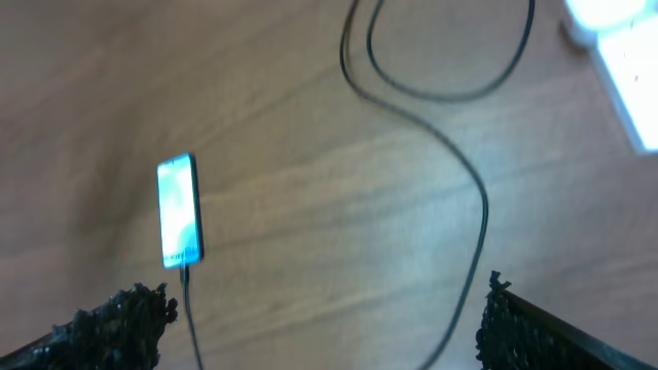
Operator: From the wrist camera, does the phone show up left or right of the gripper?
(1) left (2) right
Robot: 1
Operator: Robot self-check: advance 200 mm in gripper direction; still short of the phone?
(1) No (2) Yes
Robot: 2
